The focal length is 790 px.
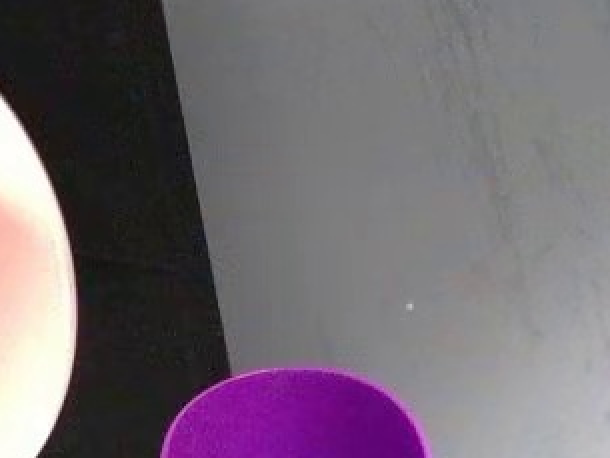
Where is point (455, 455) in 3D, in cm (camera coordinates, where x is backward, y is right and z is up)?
(-69.5, 12.8, -19.5)

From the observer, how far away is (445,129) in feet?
2.446

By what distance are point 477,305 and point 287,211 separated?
8.20 inches

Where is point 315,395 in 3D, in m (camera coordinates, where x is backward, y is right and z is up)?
(-0.164, 0.002, -0.034)

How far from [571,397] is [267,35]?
0.464m

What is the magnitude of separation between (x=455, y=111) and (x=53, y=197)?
22.13 inches

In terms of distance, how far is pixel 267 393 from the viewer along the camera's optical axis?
0.535 feet

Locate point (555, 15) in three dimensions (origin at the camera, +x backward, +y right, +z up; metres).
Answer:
(-0.724, 0.224, 0.193)

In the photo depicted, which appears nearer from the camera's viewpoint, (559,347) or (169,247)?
(169,247)

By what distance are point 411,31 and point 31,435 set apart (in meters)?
0.651

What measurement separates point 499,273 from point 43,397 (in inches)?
21.72

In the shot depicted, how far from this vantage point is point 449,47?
75.7 centimetres

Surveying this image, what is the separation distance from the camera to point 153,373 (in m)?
0.399

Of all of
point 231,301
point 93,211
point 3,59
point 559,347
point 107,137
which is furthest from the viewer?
point 231,301

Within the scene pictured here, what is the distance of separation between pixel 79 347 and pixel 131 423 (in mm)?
47

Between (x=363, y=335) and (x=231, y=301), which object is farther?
(x=231, y=301)

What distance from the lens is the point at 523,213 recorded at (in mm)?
706

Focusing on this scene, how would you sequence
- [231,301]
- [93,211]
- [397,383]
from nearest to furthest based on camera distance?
1. [93,211]
2. [397,383]
3. [231,301]

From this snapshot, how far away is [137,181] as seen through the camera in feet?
1.411

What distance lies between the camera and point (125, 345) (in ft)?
1.271

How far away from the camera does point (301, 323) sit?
77.1 cm

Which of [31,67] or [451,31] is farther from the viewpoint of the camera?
[451,31]

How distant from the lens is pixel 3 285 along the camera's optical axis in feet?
0.763
